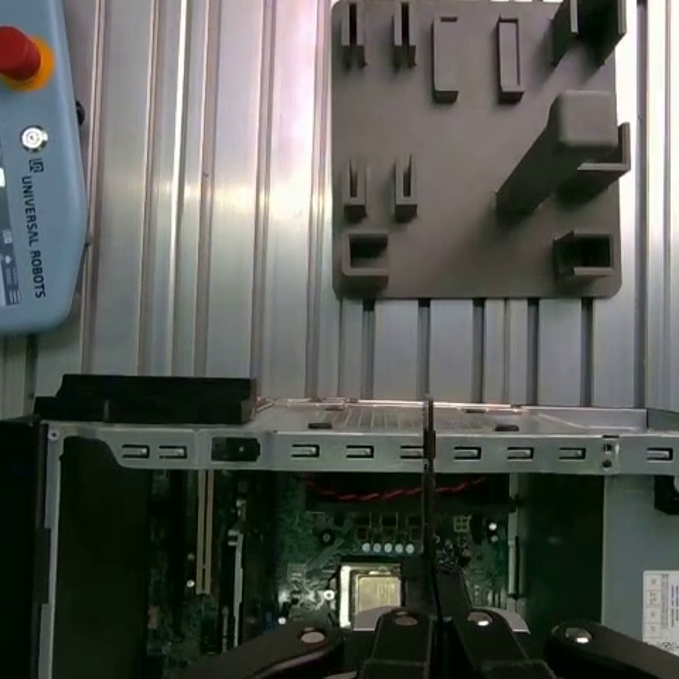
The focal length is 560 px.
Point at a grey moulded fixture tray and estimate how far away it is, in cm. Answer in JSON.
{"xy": [483, 152], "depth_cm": 40.0}
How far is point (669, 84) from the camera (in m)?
0.414
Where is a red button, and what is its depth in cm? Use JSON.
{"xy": [10, 53], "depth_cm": 34.0}
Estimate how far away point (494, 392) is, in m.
0.401
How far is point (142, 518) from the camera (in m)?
0.362
